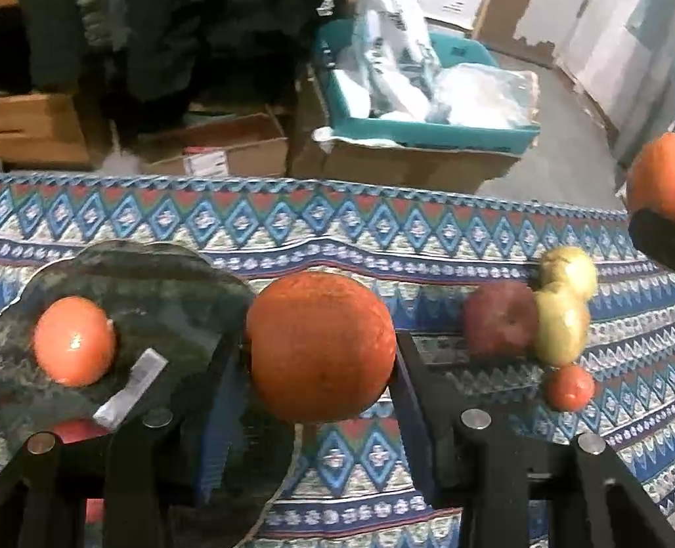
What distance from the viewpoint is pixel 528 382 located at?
13.73 inches

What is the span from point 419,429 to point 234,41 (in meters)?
0.620

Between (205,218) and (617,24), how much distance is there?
1.918 m

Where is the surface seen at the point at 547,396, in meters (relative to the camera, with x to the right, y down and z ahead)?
(0.206, 0.123, 0.345)

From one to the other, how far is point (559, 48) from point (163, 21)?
1901 millimetres

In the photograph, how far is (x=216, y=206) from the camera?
1.149ft

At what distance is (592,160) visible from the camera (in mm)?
1268

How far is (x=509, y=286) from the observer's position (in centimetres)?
31.6

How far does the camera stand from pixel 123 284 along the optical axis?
11.99 inches

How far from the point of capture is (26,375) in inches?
9.80

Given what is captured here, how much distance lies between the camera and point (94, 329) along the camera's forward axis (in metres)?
0.247

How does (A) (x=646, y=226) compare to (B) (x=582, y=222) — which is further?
(B) (x=582, y=222)

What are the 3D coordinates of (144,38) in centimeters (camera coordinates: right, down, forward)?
(-24.3, -29.4, 40.2)

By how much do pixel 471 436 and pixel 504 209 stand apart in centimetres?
39.5

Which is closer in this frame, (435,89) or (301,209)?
(301,209)

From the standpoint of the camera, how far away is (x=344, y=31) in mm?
584

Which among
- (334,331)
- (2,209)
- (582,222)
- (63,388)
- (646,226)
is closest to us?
(334,331)

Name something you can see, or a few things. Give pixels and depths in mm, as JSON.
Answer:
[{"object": "red fruit", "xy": [80, 430], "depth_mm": 205}, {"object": "teal bin", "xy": [421, 131], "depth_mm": 524}, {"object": "small orange fruit", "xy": [568, 387], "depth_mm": 316}, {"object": "dark plate", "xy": [178, 281], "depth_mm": 307}, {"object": "grey strip", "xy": [129, 389], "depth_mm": 269}, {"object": "counter", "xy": [348, 458], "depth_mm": 257}]
